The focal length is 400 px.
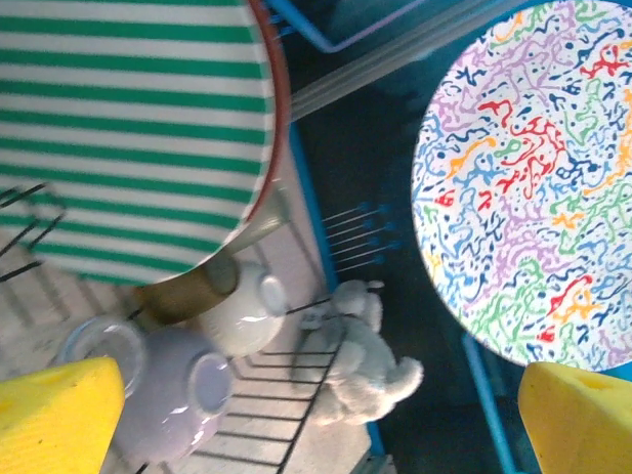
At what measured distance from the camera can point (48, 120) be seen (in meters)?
0.268

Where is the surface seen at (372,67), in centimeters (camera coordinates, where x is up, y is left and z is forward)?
(32.8, -10.9, 76.6)

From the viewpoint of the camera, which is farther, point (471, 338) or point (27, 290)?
point (471, 338)

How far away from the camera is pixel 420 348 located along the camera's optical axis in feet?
2.424

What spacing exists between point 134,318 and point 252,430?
216 millimetres

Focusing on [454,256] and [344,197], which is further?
[344,197]

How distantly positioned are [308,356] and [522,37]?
1.540 ft

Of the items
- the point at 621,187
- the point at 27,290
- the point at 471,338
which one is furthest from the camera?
the point at 471,338

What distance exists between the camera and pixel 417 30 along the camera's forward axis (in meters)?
0.720

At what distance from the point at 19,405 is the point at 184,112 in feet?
0.704

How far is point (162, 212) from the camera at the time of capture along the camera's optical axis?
0.276 meters

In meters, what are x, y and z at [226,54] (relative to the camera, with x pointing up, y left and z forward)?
(0.108, 0.053, 0.235)

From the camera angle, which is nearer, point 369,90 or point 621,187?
point 621,187

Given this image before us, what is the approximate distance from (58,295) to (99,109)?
0.162 m

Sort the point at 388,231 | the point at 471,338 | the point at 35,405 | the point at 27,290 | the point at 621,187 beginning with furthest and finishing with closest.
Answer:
the point at 388,231 > the point at 471,338 > the point at 27,290 > the point at 621,187 > the point at 35,405

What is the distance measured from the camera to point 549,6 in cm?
25.3

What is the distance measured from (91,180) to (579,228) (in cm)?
34.4

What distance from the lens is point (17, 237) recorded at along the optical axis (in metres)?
0.297

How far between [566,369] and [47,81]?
319 mm

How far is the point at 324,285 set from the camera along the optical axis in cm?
75.0

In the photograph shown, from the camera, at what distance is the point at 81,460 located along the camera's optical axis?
0.261 feet

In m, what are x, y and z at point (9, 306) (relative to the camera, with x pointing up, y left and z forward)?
(-0.052, 0.230, 0.295)

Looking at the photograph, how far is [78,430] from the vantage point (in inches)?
3.09
